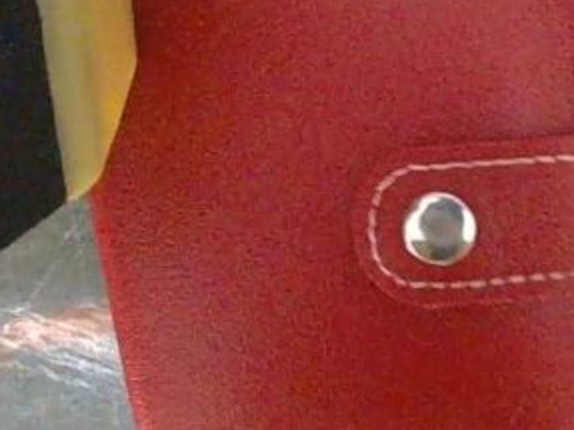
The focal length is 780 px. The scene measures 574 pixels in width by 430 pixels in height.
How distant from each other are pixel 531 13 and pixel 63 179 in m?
0.062

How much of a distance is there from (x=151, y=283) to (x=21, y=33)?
0.152 ft

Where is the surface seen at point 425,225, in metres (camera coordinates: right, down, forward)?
(0.019, 0.001, 0.104)

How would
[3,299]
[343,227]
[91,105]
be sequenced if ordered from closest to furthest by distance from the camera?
[91,105]
[343,227]
[3,299]

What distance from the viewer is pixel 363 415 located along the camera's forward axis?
112 mm

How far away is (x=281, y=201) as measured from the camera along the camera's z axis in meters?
0.111

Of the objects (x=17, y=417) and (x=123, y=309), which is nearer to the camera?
(x=123, y=309)

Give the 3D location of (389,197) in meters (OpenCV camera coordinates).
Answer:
(0.014, -0.002, 0.105)

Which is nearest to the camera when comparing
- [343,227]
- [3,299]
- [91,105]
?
[91,105]

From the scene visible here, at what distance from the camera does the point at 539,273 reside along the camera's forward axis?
0.102 meters

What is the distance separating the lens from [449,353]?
0.109 metres

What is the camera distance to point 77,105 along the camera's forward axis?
84 millimetres

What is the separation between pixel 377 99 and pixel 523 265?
0.030 m

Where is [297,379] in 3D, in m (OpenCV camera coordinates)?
(0.002, 0.024, 0.113)

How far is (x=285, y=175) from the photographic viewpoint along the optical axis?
11.0cm

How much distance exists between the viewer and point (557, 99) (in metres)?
0.102

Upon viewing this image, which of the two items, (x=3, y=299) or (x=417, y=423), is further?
(x=3, y=299)

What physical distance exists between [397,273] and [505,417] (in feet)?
0.088

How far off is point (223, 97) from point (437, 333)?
0.145ft

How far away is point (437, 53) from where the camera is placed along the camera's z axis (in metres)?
0.105

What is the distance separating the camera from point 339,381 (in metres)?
0.112

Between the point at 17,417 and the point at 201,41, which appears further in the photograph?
the point at 17,417

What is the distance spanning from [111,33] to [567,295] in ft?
0.215
